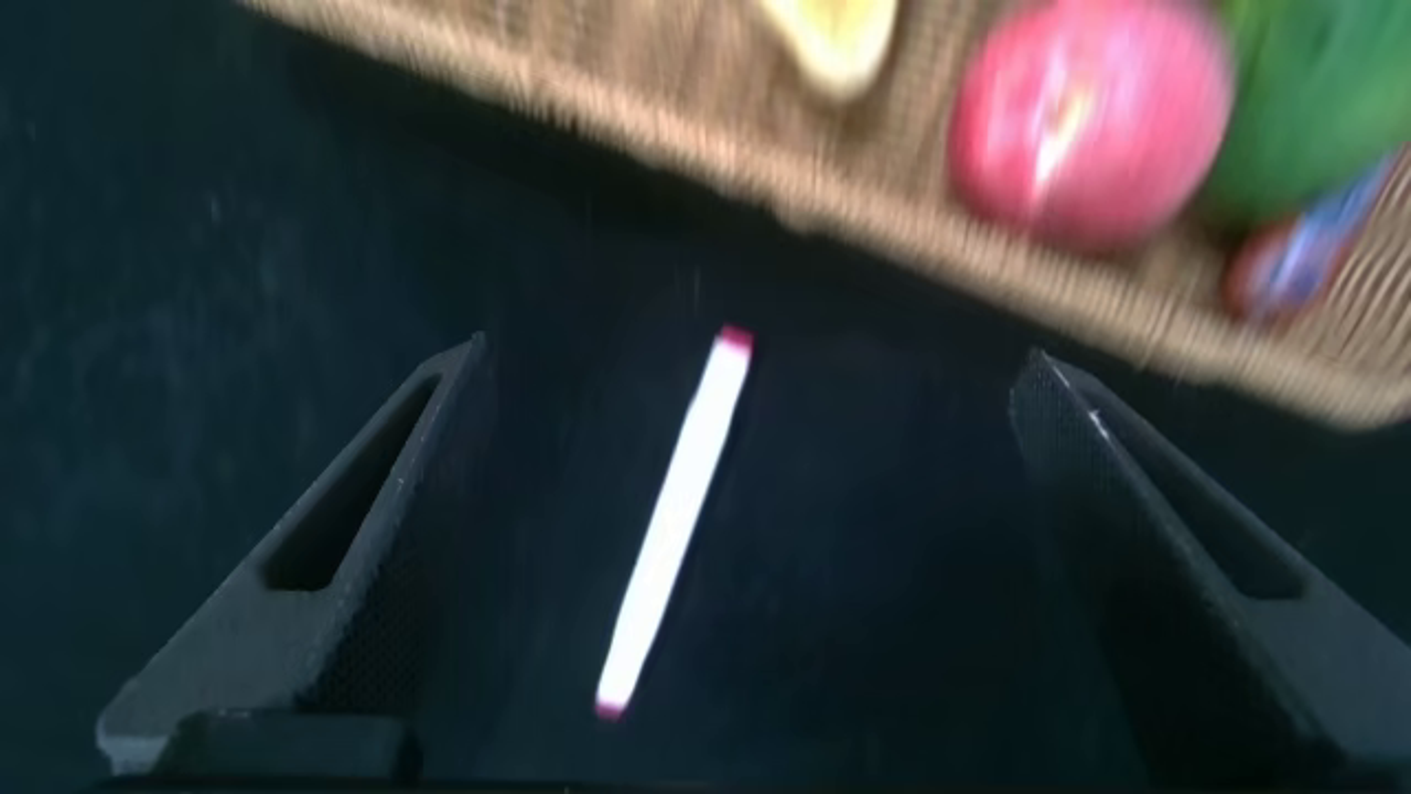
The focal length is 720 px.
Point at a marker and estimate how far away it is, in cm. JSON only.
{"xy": [728, 365], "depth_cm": 26.2}
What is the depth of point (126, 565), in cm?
27.1
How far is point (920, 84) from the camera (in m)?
0.24
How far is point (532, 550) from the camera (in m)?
0.28
